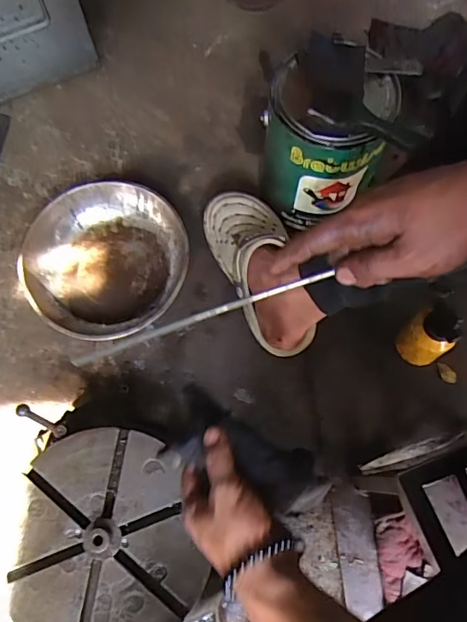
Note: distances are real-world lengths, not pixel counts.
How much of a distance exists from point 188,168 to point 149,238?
6.84 inches

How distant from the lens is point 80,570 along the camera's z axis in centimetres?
50.9

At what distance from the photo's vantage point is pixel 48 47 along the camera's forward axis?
36.86 inches

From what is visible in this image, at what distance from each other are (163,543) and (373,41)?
3.376 feet

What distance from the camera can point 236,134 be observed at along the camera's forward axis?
0.907 meters

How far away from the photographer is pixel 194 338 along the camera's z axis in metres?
0.747

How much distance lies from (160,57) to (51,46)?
0.670 ft

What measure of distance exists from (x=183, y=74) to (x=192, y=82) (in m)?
0.024

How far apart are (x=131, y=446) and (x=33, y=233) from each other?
1.320 ft

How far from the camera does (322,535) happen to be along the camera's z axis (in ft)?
2.049

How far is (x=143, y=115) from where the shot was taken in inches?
37.35

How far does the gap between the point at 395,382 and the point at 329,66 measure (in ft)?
1.424

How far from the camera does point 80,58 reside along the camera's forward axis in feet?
3.197

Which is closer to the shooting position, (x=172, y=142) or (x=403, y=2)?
(x=172, y=142)

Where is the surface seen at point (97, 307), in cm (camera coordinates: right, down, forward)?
(-22.0, -0.3, 76.8)

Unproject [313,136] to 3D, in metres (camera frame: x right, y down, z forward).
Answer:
(0.100, -0.216, 0.617)

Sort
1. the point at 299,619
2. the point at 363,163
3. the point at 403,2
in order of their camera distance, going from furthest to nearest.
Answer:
the point at 403,2
the point at 363,163
the point at 299,619

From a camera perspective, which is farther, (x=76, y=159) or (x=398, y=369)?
(x=76, y=159)

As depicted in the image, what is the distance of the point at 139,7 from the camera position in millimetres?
1247

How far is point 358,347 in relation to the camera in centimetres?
71.8

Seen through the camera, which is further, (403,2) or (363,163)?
(403,2)

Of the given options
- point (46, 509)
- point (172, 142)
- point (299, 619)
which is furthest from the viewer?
point (172, 142)

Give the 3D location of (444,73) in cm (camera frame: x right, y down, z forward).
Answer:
(39.8, -44.5, 95.1)
